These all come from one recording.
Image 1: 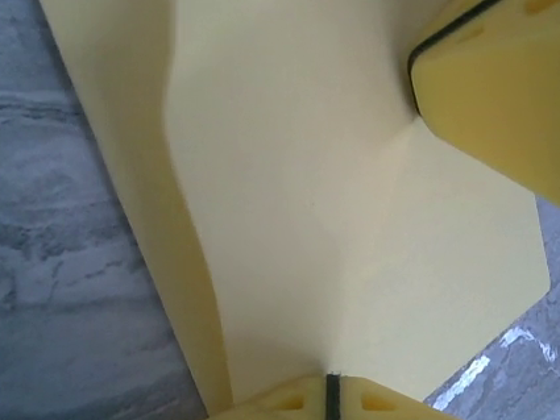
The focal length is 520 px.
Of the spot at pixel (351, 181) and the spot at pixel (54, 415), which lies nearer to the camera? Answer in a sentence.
Pretty sure it's the spot at pixel (54, 415).
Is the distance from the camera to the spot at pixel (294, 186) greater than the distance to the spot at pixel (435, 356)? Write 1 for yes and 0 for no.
0
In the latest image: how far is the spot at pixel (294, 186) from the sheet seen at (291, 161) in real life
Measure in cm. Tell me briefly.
roughly 0.4 cm
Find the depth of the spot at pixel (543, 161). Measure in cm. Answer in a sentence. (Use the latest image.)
The depth is 7.7 cm.
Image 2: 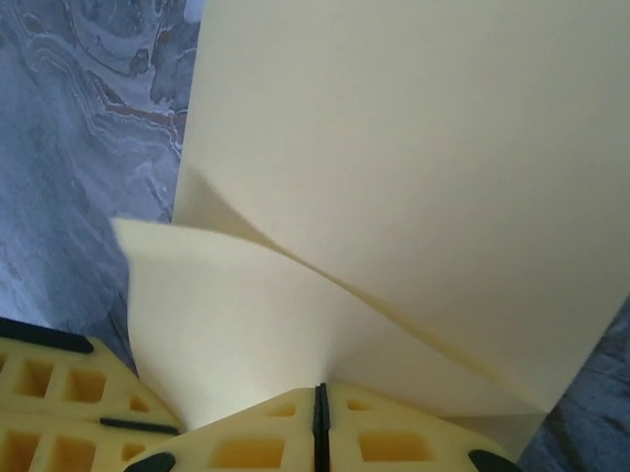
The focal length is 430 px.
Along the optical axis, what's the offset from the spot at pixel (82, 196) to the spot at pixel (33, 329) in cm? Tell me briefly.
Estimated -2.5 cm.
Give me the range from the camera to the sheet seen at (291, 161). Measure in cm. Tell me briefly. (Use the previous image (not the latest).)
8.7 cm.
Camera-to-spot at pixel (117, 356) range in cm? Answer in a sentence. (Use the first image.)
That's 7.7 cm.
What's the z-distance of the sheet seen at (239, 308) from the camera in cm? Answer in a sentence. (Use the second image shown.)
The sheet seen at (239, 308) sits about 10.8 cm away.
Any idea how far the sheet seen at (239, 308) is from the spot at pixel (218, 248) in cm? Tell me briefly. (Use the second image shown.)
1.6 cm
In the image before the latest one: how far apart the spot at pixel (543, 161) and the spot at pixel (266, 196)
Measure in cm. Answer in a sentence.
They're about 4.4 cm apart.
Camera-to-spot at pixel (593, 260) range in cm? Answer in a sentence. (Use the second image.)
The spot at pixel (593, 260) sits about 6.2 cm away.
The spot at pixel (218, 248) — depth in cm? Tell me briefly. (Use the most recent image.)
11.0 cm.
